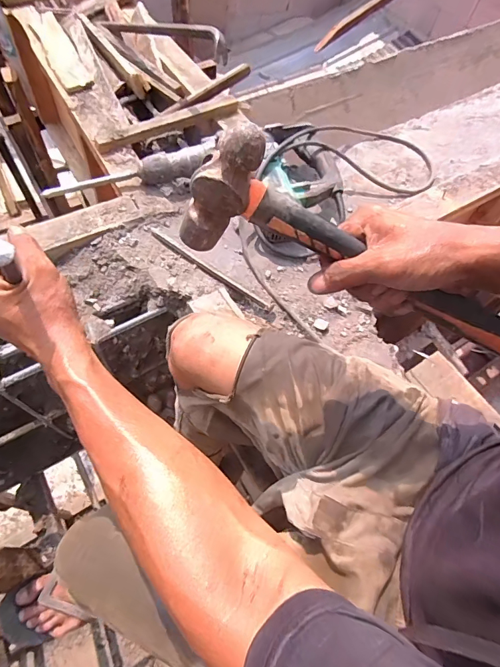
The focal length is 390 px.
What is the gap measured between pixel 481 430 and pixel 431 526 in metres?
0.14

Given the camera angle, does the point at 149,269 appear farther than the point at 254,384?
Yes

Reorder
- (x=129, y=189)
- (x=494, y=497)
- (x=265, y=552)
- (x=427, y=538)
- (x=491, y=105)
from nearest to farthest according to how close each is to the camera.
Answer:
1. (x=265, y=552)
2. (x=494, y=497)
3. (x=427, y=538)
4. (x=129, y=189)
5. (x=491, y=105)

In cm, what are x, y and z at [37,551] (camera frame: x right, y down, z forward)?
(-42.3, 43.2, 76.2)

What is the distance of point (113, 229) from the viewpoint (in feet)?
2.27

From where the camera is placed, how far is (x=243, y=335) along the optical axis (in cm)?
49.0

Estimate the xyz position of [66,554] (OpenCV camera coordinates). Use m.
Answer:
(-0.211, 0.253, 0.442)

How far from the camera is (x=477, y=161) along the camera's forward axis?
2.915ft

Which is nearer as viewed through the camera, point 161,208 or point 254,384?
point 254,384

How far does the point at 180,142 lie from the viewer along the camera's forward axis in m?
0.89

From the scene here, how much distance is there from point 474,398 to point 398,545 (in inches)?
13.67

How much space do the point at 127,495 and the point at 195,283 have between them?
0.44 meters

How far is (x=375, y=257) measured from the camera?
1.011 ft

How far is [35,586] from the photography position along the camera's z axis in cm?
70.6

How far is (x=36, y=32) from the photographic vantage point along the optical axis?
94.0cm

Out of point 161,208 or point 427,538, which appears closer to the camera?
point 427,538

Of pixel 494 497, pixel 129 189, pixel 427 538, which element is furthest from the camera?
pixel 129 189

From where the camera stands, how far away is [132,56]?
3.114ft

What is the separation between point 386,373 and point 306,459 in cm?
15.3

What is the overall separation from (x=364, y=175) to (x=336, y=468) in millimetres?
611

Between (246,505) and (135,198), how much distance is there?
622 mm

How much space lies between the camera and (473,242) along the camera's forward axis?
0.30 metres

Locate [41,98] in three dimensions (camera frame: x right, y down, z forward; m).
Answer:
(-0.714, -0.803, 1.287)
